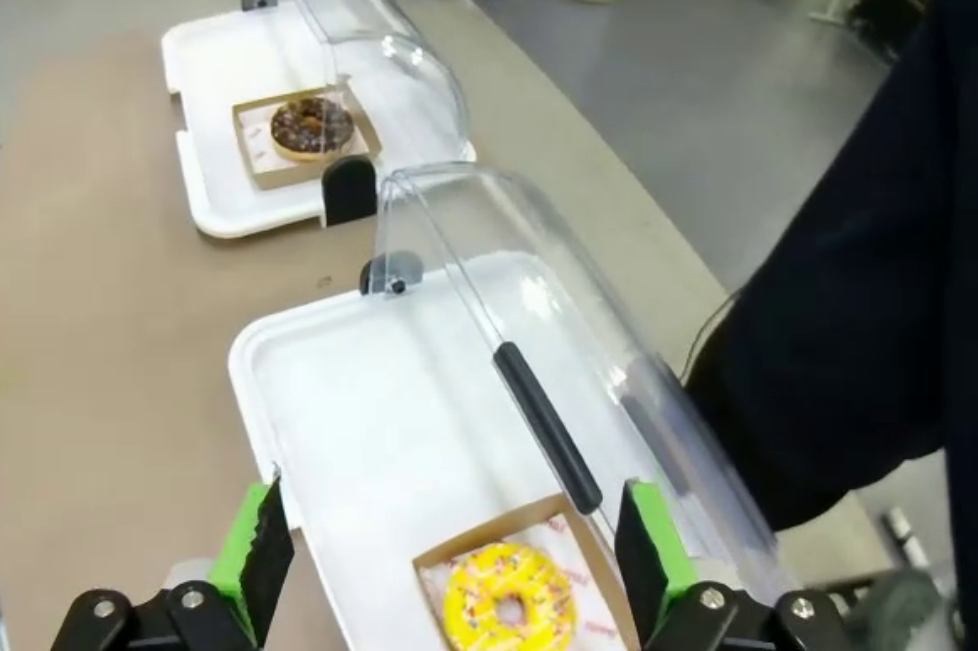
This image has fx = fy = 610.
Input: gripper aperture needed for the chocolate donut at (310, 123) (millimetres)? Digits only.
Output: 92
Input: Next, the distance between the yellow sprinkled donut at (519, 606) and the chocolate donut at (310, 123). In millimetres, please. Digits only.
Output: 524
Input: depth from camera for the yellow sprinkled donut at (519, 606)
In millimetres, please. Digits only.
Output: 387
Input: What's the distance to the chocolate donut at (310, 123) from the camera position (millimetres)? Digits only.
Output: 636
